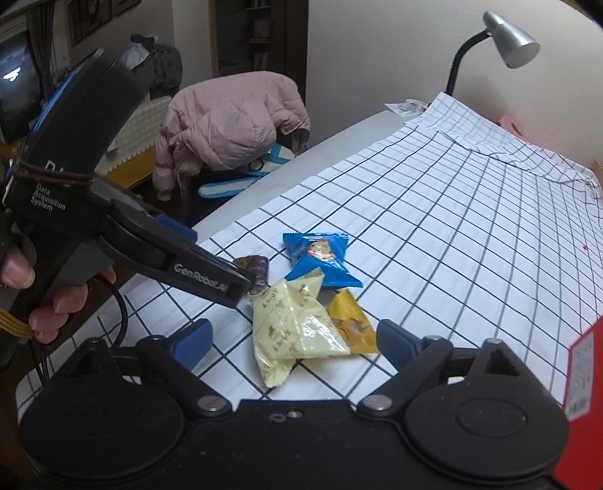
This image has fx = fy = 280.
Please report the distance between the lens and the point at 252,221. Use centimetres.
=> approximately 33.5cm
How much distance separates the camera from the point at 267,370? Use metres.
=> approximately 0.192m
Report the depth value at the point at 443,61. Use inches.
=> approximately 28.5in
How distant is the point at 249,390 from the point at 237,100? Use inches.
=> approximately 37.3in
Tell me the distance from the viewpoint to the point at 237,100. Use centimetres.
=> approximately 86.2cm
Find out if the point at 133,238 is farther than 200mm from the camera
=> no
